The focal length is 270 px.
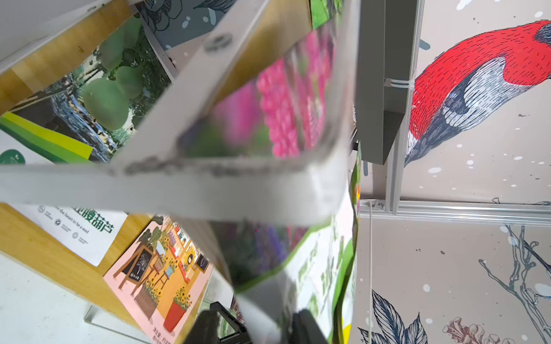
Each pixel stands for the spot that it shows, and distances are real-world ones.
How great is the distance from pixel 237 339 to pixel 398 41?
1.511 ft

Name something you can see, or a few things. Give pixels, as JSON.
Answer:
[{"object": "bag", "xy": [312, 273]}]

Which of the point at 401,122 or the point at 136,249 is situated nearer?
the point at 136,249

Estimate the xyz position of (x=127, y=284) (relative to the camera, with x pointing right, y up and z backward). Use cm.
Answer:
(-13.0, -9.2, -22.8)

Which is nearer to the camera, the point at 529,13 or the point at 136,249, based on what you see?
the point at 136,249

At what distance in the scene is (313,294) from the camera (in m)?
0.12

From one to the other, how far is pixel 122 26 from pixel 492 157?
2.407 feet

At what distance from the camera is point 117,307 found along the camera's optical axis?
219mm

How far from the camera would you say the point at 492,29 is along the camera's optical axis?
0.43 metres

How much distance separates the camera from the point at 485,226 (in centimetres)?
74.3

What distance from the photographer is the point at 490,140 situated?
1.942ft

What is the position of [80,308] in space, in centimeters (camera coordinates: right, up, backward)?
(-26.4, -17.3, -34.7)

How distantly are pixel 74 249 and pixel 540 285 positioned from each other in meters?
0.89

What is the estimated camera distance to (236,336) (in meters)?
0.39

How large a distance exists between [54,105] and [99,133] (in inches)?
1.44

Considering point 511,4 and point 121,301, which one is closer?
point 121,301

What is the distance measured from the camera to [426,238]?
76.6 cm

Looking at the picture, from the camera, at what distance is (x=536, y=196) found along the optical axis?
69.1 cm
